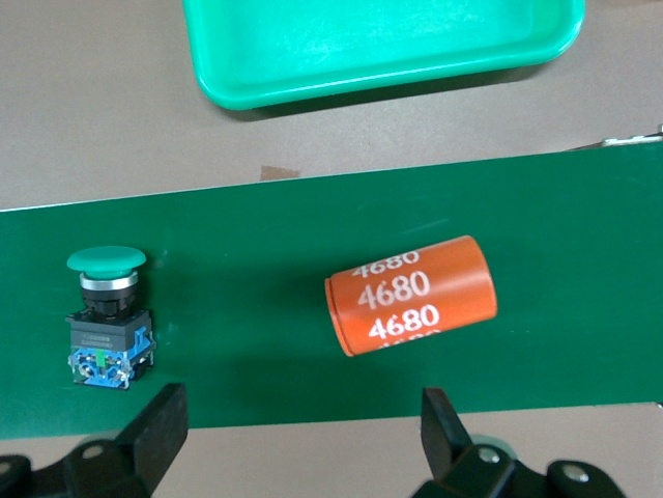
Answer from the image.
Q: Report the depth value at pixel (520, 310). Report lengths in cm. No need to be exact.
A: 23 cm
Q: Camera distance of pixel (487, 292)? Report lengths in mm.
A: 189 mm
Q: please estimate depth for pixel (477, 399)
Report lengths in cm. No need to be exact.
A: 24 cm
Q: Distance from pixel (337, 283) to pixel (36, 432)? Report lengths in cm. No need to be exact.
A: 23 cm
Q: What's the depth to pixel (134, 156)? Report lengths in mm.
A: 304 mm
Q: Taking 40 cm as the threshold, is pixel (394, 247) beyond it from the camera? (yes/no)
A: No
